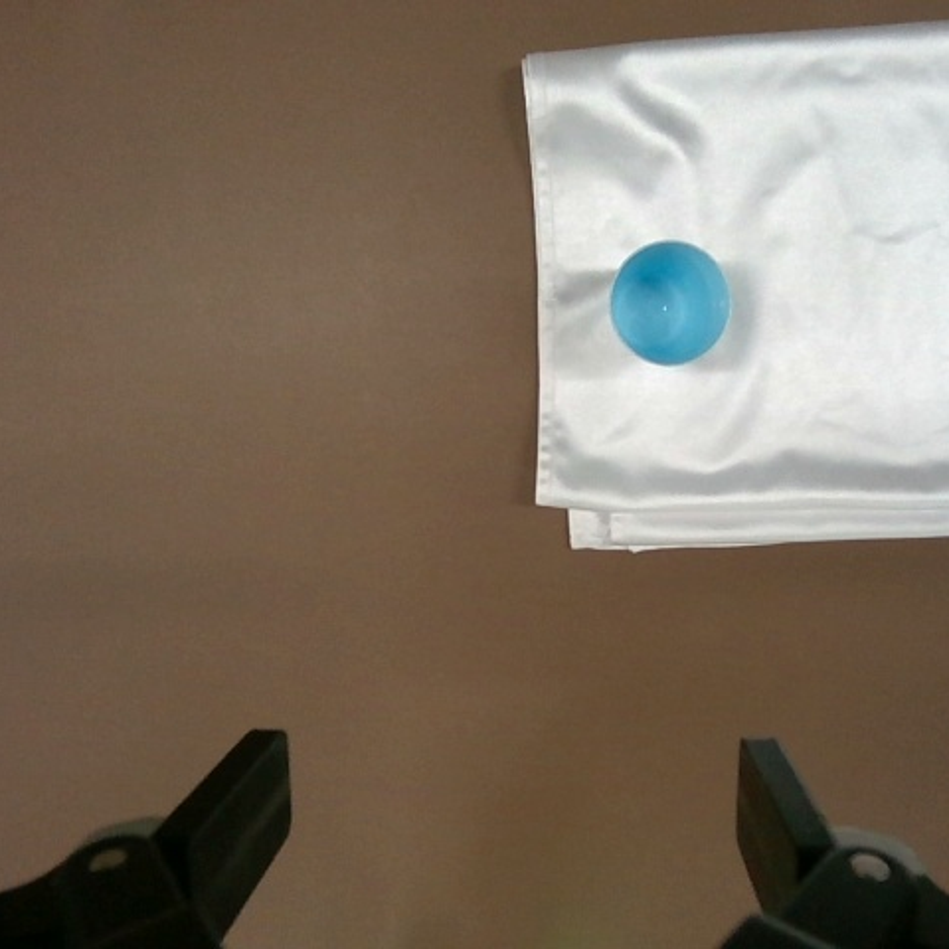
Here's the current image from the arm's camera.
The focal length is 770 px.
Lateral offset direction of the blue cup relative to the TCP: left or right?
right

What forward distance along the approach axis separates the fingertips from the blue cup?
31 centimeters

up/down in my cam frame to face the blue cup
up

